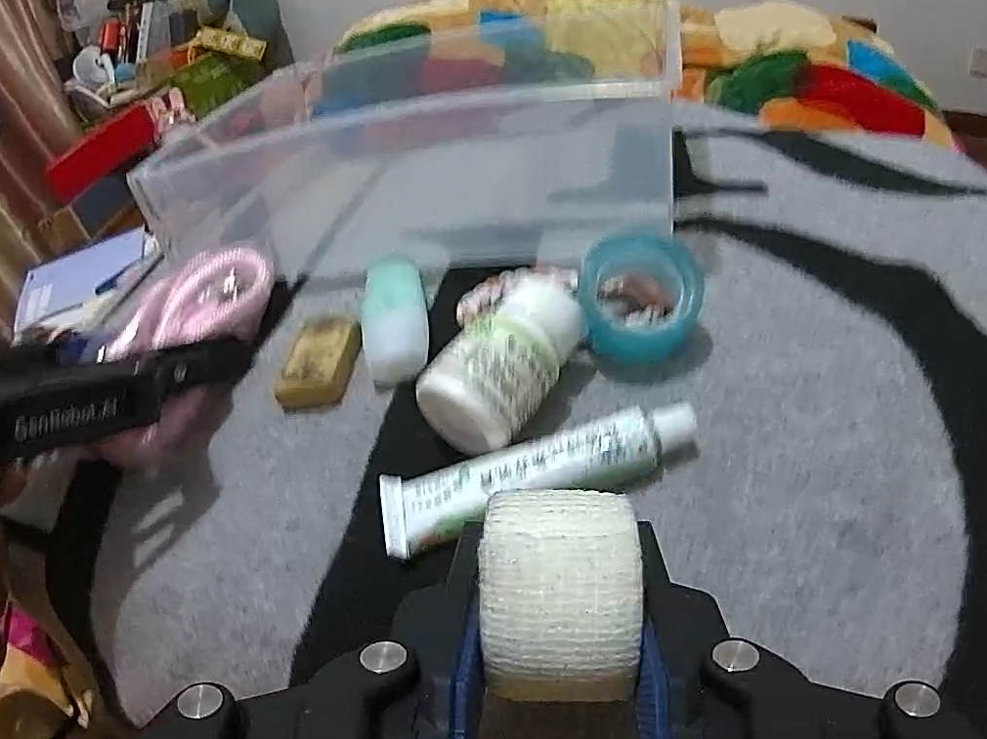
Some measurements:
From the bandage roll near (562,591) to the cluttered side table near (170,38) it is 80.4 in.
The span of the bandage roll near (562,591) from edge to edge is 1.0 in.
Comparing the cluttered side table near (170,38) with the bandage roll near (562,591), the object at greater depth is the cluttered side table.
